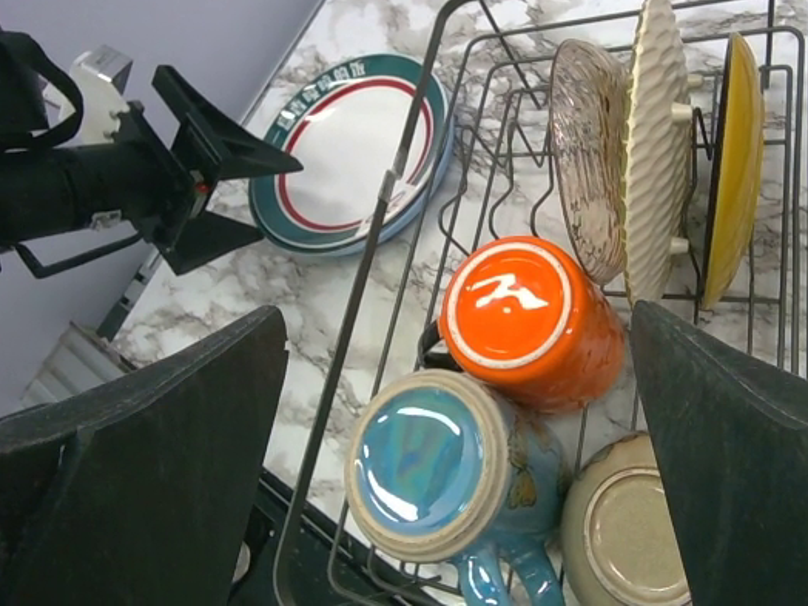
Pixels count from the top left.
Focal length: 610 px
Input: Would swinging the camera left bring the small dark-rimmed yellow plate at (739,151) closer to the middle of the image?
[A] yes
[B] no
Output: [B] no
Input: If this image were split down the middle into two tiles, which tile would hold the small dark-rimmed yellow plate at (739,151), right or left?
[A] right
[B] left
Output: [A] right
